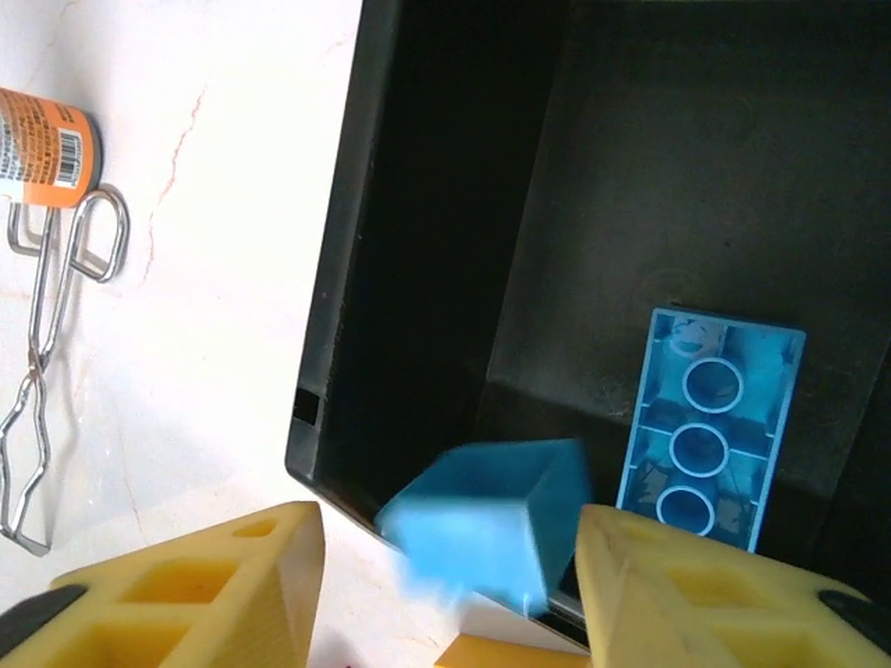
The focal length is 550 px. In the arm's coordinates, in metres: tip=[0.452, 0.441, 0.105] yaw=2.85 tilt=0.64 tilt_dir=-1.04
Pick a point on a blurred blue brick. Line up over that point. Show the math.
Blurred blue brick: at (482, 536)
Where the gripper would land: (463, 520)
Error right in the picture ≈ 0.004 m
Error up in the picture ≈ -0.002 m
Picture right, in the arm's axes = (cos(yaw), sin(yaw)) = (cos(2.85), sin(2.85)) = (-0.958, 0.287)
Picture up, in the arm's axes = (-sin(yaw), cos(yaw)) = (-0.287, -0.958)
Move = error right * picture right + error up * picture up = 0.004 * (-0.958, 0.287) + (-0.002) * (-0.287, -0.958) = (-0.003, 0.003) m
Target = tip + move = (0.452, 0.441) + (-0.003, 0.003) = (0.449, 0.444) m
Distance to move = sqrt((-0.003)^2 + 0.003^2) = 0.004 m
Lined up before moving (within 0.02 m)? 0.004 < 0.02, so yes
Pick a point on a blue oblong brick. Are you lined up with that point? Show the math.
Blue oblong brick: at (710, 433)
Where the gripper would land: (463, 520)
Error right in the picture ≈ 0.036 m
Error up in the picture ≈ 0.009 m
Picture right, in the arm's axes = (cos(yaw), sin(yaw)) = (cos(2.85), sin(2.85)) = (-0.958, 0.287)
Picture up, in the arm's axes = (-sin(yaw), cos(yaw)) = (-0.287, -0.958)
Move = error right * picture right + error up * picture up = 0.036 * (-0.958, 0.287) + 0.009 * (-0.287, -0.958) = (-0.037, 0.002) m
Target = tip + move = (0.452, 0.441) + (-0.037, 0.002) = (0.415, 0.443) m
Distance to move = sqrt((-0.037)^2 + 0.002^2) = 0.037 m
Lined up (within 0.02 m)? 0.037 >= 0.02, so no
